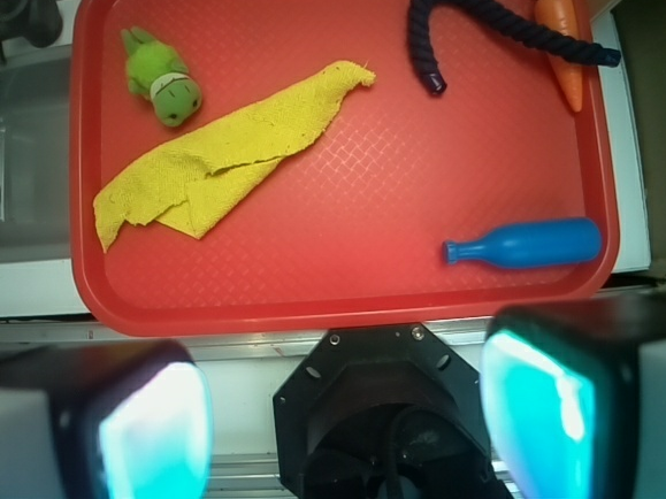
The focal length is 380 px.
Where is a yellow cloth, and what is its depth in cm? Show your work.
Pixel: (185, 183)
Endpoints: (98, 232), (336, 113)
Apparent size = √((336 − 98)² + (232 − 113)²) = 266 px
True size ≈ 19.9 cm
Depth = focal length × true size ÷ apparent size = 380 × 19.9 ÷ 266 = 28.4 cm
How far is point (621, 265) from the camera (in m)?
0.291
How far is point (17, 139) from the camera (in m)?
0.297
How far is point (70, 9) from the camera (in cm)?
29.6
